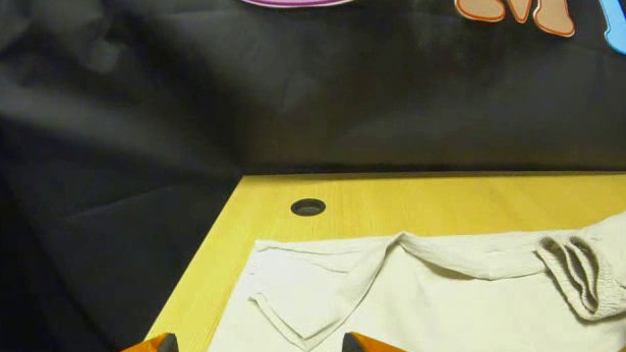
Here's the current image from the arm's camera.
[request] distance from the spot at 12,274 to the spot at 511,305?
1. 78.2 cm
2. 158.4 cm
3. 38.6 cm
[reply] 1
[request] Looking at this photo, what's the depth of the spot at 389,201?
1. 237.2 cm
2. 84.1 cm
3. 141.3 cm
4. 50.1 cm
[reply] 4
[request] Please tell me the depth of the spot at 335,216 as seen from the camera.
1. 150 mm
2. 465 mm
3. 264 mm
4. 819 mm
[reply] 2
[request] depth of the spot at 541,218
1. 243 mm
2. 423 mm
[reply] 2
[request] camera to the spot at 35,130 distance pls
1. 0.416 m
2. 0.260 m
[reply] 1
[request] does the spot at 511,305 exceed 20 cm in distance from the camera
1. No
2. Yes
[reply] 2
